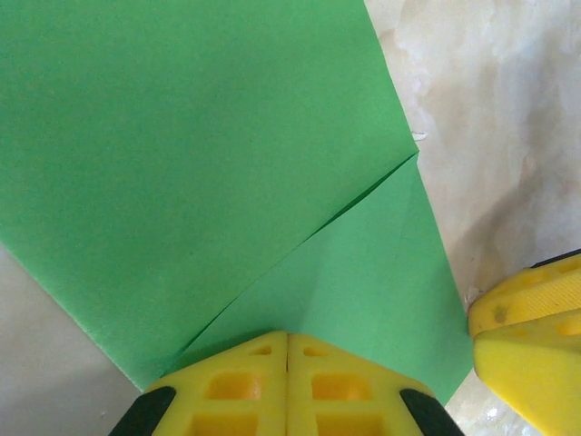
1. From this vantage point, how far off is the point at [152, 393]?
Estimated at 6.2cm.
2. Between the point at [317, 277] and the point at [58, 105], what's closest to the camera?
The point at [58, 105] is closer.
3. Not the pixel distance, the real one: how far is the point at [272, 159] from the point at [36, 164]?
Estimated: 4.7cm.
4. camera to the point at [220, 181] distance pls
Somewhere near 7.9cm.
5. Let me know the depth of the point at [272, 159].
Looks like 8.6cm.
